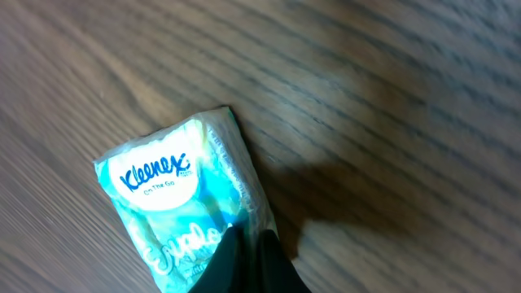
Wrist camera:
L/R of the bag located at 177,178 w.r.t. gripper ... left
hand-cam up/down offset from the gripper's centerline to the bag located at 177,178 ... up: 0.022 m
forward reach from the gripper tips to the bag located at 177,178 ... 0.007 m
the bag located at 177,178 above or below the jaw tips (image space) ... above
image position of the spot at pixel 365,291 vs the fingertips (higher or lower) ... lower
